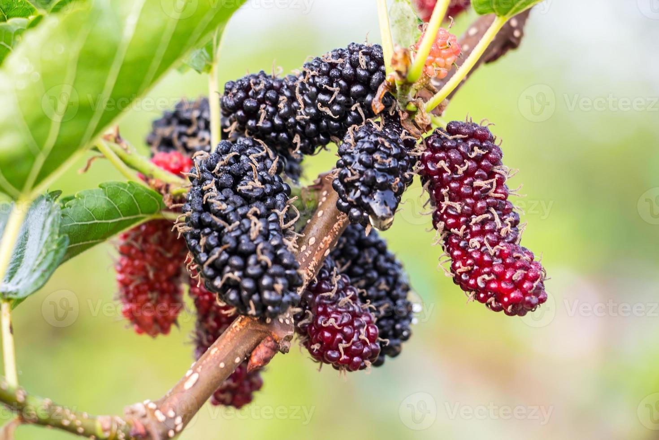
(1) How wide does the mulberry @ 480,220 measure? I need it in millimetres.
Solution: 12 millimetres
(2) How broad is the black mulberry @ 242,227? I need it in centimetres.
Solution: 1.6 centimetres
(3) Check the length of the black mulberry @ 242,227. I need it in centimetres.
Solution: 2.6 centimetres
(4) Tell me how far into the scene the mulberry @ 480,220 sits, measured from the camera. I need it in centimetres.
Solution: 11.9 centimetres
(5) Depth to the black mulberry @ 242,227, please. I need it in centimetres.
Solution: 11.1 centimetres
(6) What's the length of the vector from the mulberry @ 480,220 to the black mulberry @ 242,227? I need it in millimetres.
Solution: 37 millimetres
